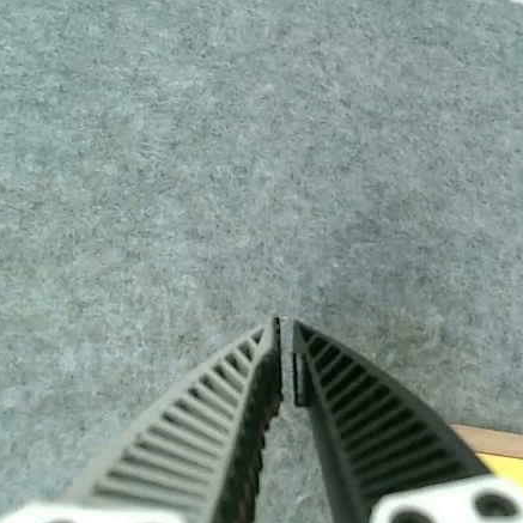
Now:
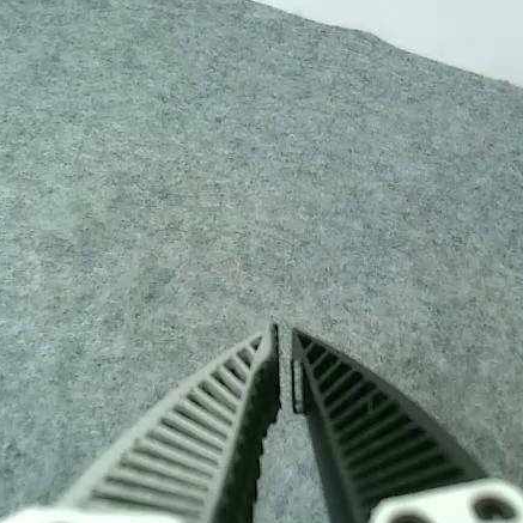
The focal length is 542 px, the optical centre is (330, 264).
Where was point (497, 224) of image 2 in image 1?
[290, 149]
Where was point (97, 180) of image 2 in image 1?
out of view
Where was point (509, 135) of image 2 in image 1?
[304, 25]
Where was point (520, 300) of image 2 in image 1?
[317, 242]
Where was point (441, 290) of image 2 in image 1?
[221, 245]
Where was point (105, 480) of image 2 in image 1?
on the gripper
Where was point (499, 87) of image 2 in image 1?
out of view
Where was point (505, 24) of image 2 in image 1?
out of view
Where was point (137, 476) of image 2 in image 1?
on the gripper
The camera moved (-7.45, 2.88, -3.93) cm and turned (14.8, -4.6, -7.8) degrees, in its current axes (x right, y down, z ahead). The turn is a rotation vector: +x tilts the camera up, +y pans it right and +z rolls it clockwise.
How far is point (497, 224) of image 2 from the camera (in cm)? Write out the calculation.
In image 1: (290, 149)
Lens distortion: small
With the camera's turn undone = (290, 149) rotated by (-14.8, 4.6, 7.8) degrees = (340, 289)
Disparity in x = 340 - 497 = -157 px
Pixels from centre = 340 - 330 = 10 px
Depth = (focal length * move right - pixels from centre * move ahead) / disparity = (542 * (-7.45) - 10 * (-3.93)) / (-157) = (-4037.9 - (-39.3)) / (-157) = -3998.6 / (-157) = 25.5 cm
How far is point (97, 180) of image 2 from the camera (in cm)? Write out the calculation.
In image 1: out of view, so can't triangulate
Depth: about 23.4 cm
